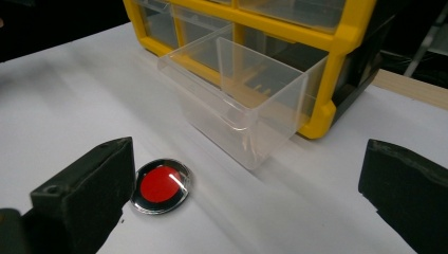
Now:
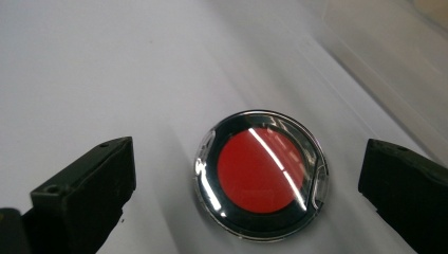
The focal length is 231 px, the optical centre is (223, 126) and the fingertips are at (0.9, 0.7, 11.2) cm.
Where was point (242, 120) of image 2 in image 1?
[150, 165]
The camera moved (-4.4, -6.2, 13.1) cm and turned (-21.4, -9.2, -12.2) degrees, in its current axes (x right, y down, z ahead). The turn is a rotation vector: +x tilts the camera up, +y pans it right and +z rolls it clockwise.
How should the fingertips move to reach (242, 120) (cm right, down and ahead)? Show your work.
Match in image 1: (150, 165)
Lens distortion: small
Corrected for the turn = (150, 165) rotated by (21.4, 9.2, 12.2) degrees = (191, 66)
Disparity in y = 66 − 120 = -54 px
Pixels from centre = 66 − 126 = -60 px
Depth = (focal length × move down − pixels from centre × move ahead) / disparity = (231 × (-6.2) − (-60) × 13.1) / (-54) = (-1432.2 − (-786)) / (-54) = -646.2 / (-54) = 12.0 cm
Right of the camera = (x − centre x) × depth / focal length = (242 − 223) × 12.0 / 231 = 1.0 cm
Down from the camera = (y − centre y) × depth / focal length = (120 − 126) × 12.0 / 231 = -0.3 cm
From the fingertips = (right, down, depth) − fingertips = (1.0, -0.3, 12.0) − (0.9, 0.7, 11.2) = (0.1, -1.0, 0.8) cm
Is that point where the fingertips would close? maybe
